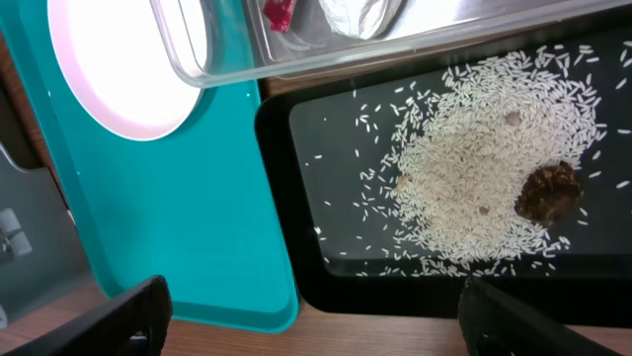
**Question:** For a straight-on approach to the black tray at (583,296), what lateral and vertical repositioning does the gripper need first? Use a full sentence.
**Answer:** Relative to where the gripper currently aims, the black tray at (583,296) lies 19.2cm to the right and 10.0cm down.

**Question:** I need the approach-axis distance from the fingertips to the black tray at (583,296). Use a full sentence.
**Answer:** The gripper's remaining advance to be level with the black tray at (583,296) is 10.0cm.

**Question:** how much further does the gripper need to advance to be level with the teal tray at (170,196)
Use a full sentence.
**Answer:** The gripper's remaining advance to be level with the teal tray at (170,196) is 24.1cm.

**Question:** On which side, left or right, of the fingers is the teal tray at (170,196)? Use a full sentence.
**Answer:** With respect to the fingers, the teal tray at (170,196) is located on the left.

